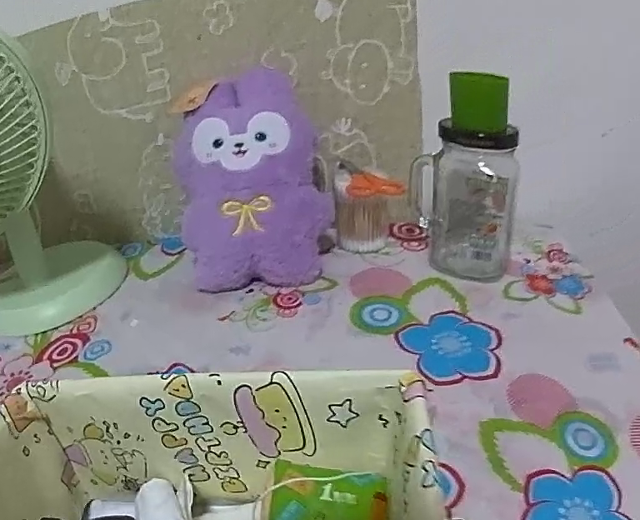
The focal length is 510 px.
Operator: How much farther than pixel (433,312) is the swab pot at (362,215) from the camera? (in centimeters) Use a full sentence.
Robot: The swab pot at (362,215) sits deeper in the scene than pixel (433,312), by 8.2 cm.
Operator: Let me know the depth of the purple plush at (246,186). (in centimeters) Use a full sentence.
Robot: From the lens, the purple plush at (246,186) is about 45.2 cm away.
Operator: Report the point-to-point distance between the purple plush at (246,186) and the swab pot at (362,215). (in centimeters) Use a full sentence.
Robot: The purple plush at (246,186) and the swab pot at (362,215) sit about 12.1 cm from each other.
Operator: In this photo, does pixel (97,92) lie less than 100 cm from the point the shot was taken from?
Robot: Yes
